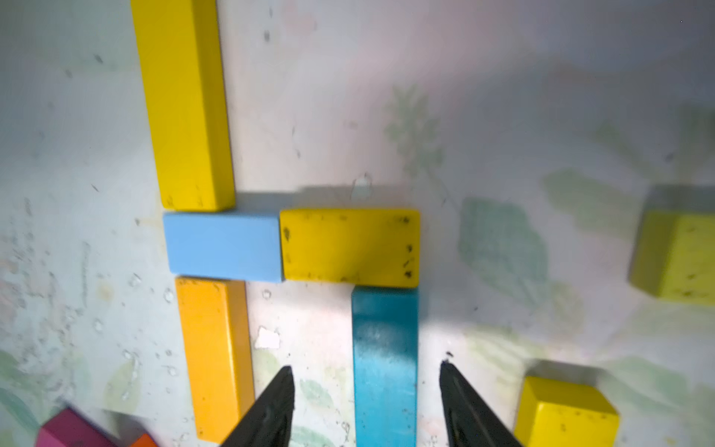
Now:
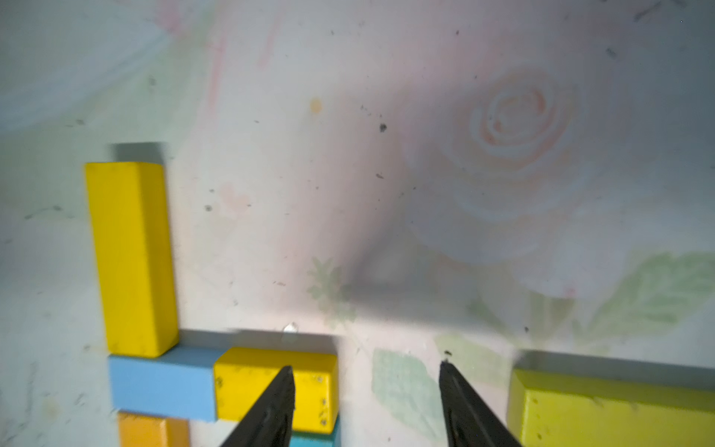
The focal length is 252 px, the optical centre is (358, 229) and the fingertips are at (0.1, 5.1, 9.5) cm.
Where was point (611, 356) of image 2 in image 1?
out of view
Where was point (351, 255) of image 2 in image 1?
[440, 78]
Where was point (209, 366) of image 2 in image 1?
[275, 215]
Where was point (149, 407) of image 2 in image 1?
[208, 269]
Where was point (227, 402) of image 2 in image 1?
[295, 257]
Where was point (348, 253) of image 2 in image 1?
[437, 76]
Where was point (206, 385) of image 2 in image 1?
[272, 238]
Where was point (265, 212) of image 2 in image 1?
[334, 32]
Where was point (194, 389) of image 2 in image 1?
[258, 243]
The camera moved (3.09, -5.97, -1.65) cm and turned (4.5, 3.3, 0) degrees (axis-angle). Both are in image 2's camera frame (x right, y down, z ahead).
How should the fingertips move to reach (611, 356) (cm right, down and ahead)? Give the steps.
Same point in image 1: out of view, so can't triangulate
Depth ≈ 11.3 cm
Right of the camera ≈ 11.4 cm
Down from the camera ≈ 5.3 cm
From the fingertips = (right, down, depth) - fingertips = (11.4, 5.3, 11.3) - (0.1, 5.1, 9.5) = (11.3, 0.2, 1.8) cm
If I closed now, would that point be between the fingertips? no
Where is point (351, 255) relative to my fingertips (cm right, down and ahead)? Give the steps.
Same point in image 1: (440, 78)
Lens distortion: small
Corrected for the turn = (440, 78) rotated by (-4.5, -3.3, 0) degrees = (421, 106)
Shift in y = 106 - 255 = -149 px
Pixels from centre = 106 - 229 = -123 px
Depth = (focal length × move down - pixels from centre × move ahead) / shift = (252 × (-5.97) - (-123) × (-1.65)) / (-149) = (-1504.44 - 202.95) / (-149) = -1707.39 / (-149) = 11.5 cm
Right of the camera = (x - centre x) × depth / focal length = (351 - 358) × 11.5 / 252 = -0.3 cm
Down from the camera = (y - centre y) × depth / focal length = (255 - 229) × 11.5 / 252 = 1.2 cm
From the fingertips = (right, down, depth) - fingertips = (-0.3, 1.2, 11.5) - (0.1, 5.1, 9.5) = (-0.4, -3.9, 2.0) cm
If I closed now, would that point be between the fingertips? no
